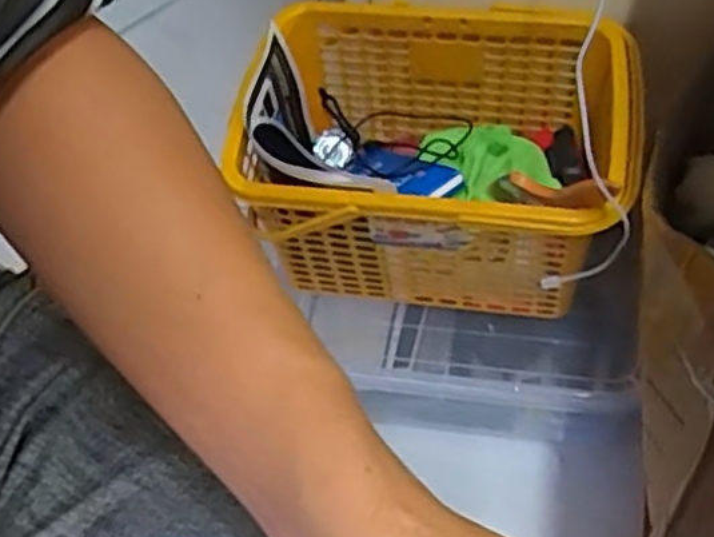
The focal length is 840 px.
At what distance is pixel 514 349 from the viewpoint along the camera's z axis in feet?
2.754

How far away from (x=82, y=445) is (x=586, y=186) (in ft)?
1.439

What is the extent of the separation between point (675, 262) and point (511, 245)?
166 mm

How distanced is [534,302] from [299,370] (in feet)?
1.892

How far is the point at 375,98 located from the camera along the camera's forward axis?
3.009 ft

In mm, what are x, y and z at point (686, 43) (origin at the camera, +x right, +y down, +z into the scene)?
(312, -213, 780)

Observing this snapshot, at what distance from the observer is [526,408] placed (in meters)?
0.820

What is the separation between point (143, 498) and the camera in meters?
0.330

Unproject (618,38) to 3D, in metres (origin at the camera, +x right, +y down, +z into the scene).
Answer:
(0.241, -0.213, 0.764)

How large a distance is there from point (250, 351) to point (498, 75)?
647 millimetres

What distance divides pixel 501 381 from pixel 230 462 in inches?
22.80

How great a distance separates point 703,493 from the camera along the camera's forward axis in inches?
24.04

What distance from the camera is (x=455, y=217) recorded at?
2.263ft

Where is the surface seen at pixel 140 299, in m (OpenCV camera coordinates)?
(-0.070, 0.010, 0.281)

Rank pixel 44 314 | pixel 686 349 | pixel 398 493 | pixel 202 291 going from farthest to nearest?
1. pixel 686 349
2. pixel 44 314
3. pixel 202 291
4. pixel 398 493

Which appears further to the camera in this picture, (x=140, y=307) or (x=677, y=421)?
(x=677, y=421)

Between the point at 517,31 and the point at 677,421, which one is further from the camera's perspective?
the point at 517,31

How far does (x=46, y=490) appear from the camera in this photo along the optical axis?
1.083 ft

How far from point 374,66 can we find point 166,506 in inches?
24.96

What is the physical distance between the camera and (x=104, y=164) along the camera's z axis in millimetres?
295

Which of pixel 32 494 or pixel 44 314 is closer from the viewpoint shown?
pixel 32 494

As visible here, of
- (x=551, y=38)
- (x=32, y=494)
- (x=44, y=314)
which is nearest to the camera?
(x=32, y=494)

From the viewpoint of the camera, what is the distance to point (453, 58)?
84.3 centimetres
